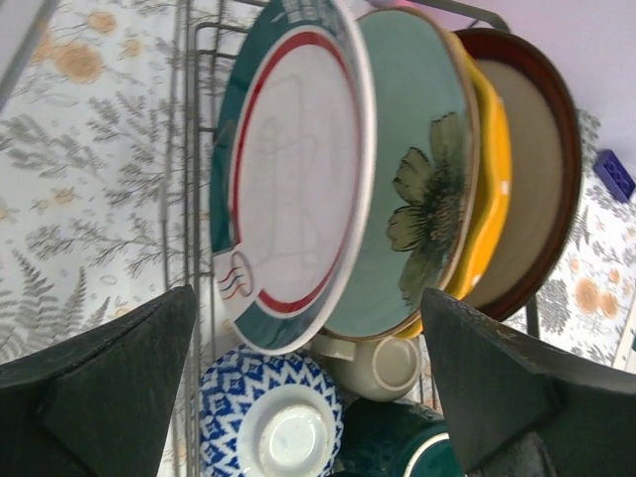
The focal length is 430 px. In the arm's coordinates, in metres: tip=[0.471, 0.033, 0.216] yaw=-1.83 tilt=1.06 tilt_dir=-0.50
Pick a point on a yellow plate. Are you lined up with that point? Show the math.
Yellow plate: at (491, 206)
Where the gripper would land, going straight down: (215, 300)
Offset right in the image ≈ 0.096 m
Offset up in the image ≈ 0.043 m
Image right, in the arm's axes = (cos(yaw), sin(yaw)) = (cos(-1.83), sin(-1.83)) = (-0.256, -0.967)
Image up, in the arm's axes = (-sin(yaw), cos(yaw)) = (0.967, -0.256)
Move = offset right * image right + offset up * image up = 0.096 * (-0.256, -0.967) + 0.043 * (0.967, -0.256) = (0.017, -0.104) m
Target = tip + move = (0.471, 0.033) + (0.017, -0.104) = (0.488, -0.071) m
Distance to move = sqrt(0.017^2 + (-0.104)^2) = 0.105 m
Lined up (within 0.02 m)? 0.105 >= 0.02, so no
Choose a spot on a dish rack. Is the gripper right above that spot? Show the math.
Dish rack: at (216, 32)
Where the gripper would land, going straight down: (215, 300)
Offset right in the image ≈ -0.002 m
Offset up in the image ≈ 0.221 m
Image right, in the arm's axes = (cos(yaw), sin(yaw)) = (cos(-1.83), sin(-1.83)) = (-0.256, -0.967)
Image up, in the arm's axes = (-sin(yaw), cos(yaw)) = (0.967, -0.256)
Move = offset right * image right + offset up * image up = -0.002 * (-0.256, -0.967) + 0.221 * (0.967, -0.256) = (0.214, -0.055) m
Target = tip + move = (0.471, 0.033) + (0.214, -0.055) = (0.685, -0.022) m
Distance to move = sqrt(0.214^2 + (-0.055)^2) = 0.221 m
Lined up (within 0.02 m)? 0.221 >= 0.02, so no
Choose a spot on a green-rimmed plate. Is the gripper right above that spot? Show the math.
Green-rimmed plate: at (294, 148)
Where the gripper would land, going straight down: (215, 300)
Offset right in the image ≈ 0.022 m
Offset up in the image ≈ 0.080 m
Image right, in the arm's axes = (cos(yaw), sin(yaw)) = (cos(-1.83), sin(-1.83)) = (-0.256, -0.967)
Image up, in the arm's axes = (-sin(yaw), cos(yaw)) = (0.967, -0.256)
Move = offset right * image right + offset up * image up = 0.022 * (-0.256, -0.967) + 0.080 * (0.967, -0.256) = (0.072, -0.042) m
Target = tip + move = (0.471, 0.033) + (0.072, -0.042) = (0.543, -0.009) m
Distance to move = sqrt(0.072^2 + (-0.042)^2) = 0.083 m
Lined up (within 0.02 m)? 0.083 >= 0.02, so no
